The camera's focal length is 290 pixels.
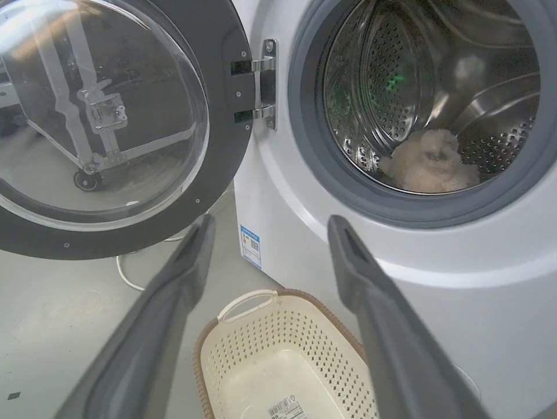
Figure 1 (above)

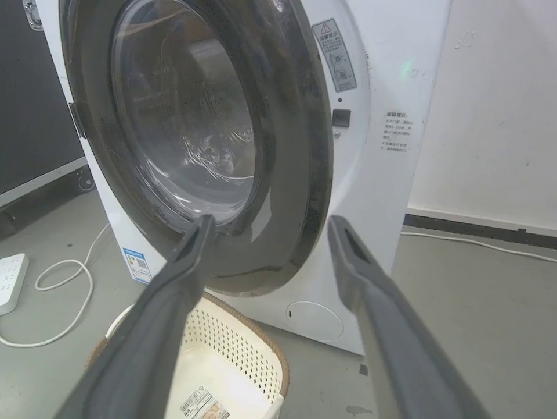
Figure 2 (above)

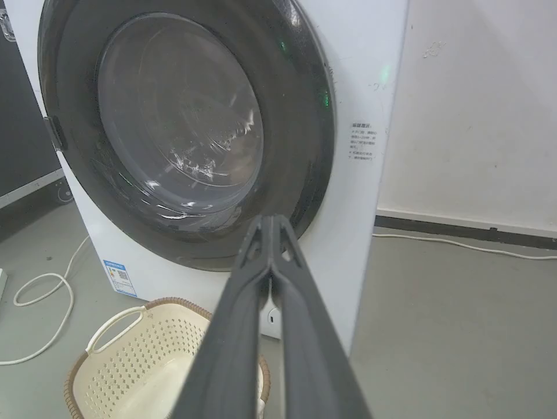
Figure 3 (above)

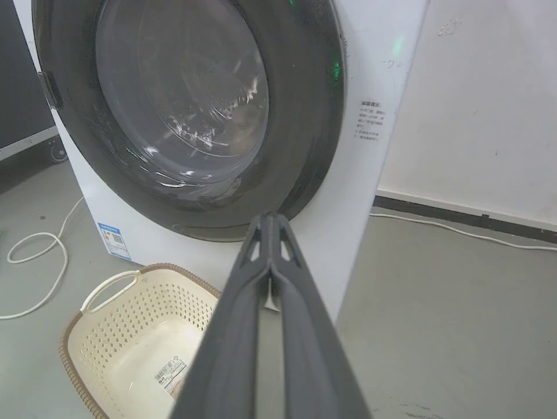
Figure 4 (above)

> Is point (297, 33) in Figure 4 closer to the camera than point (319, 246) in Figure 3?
Yes
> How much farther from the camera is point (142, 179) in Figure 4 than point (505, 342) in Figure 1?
132 mm
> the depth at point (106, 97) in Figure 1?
309 mm
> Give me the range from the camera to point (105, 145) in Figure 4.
484 mm
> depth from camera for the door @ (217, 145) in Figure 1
451 mm
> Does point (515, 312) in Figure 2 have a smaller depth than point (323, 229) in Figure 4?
No
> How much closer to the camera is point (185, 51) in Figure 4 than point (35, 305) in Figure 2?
305 mm
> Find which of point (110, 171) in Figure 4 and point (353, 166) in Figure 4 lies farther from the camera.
Point (110, 171) in Figure 4
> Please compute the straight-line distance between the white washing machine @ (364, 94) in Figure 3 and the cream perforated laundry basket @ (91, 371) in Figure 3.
600 mm
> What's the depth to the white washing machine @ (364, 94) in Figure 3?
328 mm
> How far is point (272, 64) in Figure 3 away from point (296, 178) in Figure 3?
132 mm
